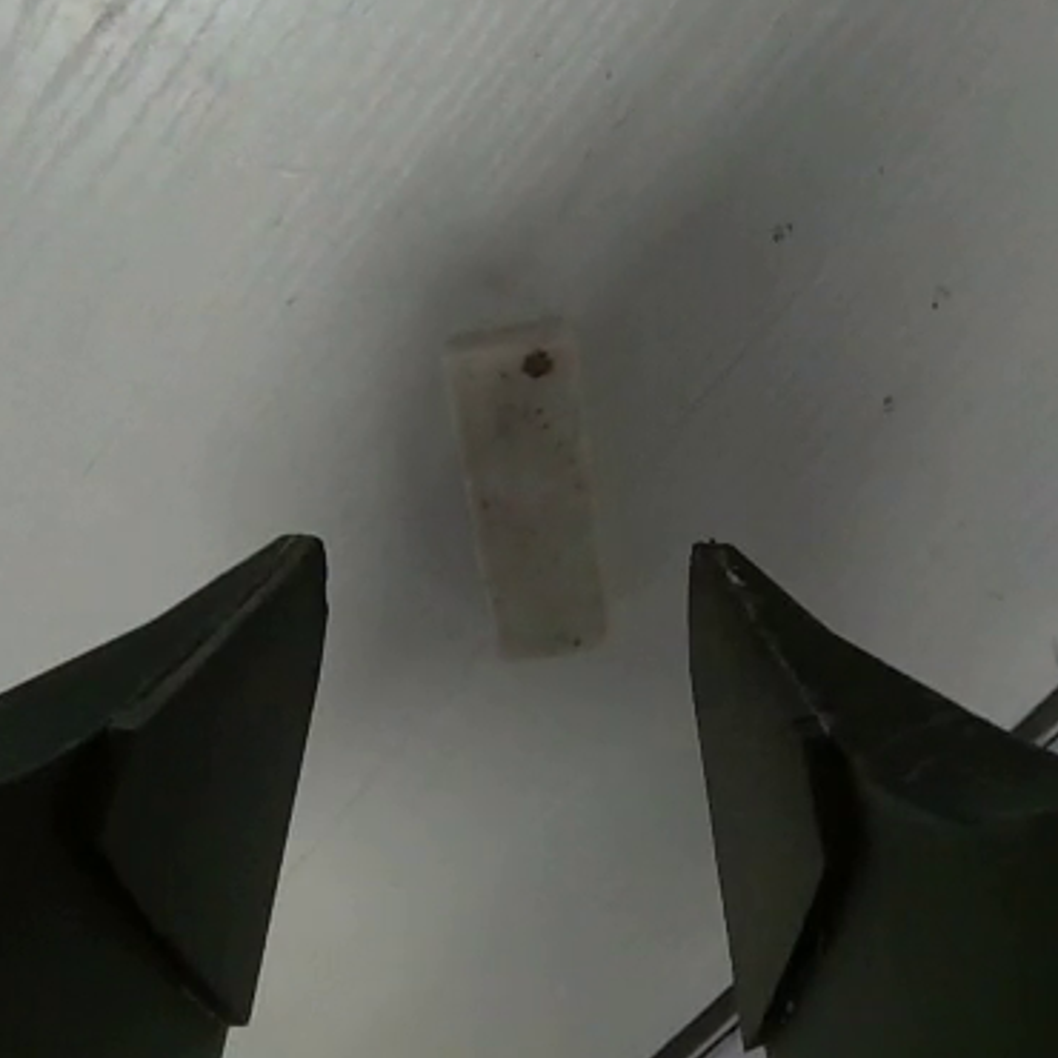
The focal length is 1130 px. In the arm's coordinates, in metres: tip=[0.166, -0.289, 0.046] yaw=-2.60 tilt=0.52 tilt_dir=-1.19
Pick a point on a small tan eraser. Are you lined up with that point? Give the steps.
Small tan eraser: at (516, 378)
Where the gripper would land: (493, 488)
Error right in the picture ≈ 0.004 m
Error up in the picture ≈ 0.018 m
Picture right, in the arm's axes = (cos(yaw), sin(yaw)) = (cos(-2.60), sin(-2.60)) = (-0.857, -0.516)
Picture up, in the arm's axes = (-sin(yaw), cos(yaw)) = (0.516, -0.857)
Move = error right * picture right + error up * picture up = 0.004 * (-0.857, -0.516) + 0.018 * (0.516, -0.857) = (0.006, -0.017) m
Target = tip + move = (0.166, -0.289) + (0.006, -0.017) = (0.172, -0.306) m
Length of the move = sqrt(0.006^2 + (-0.017)^2) = 0.018 m
Lined up (within 0.02 m)? 0.018 < 0.02, so yes
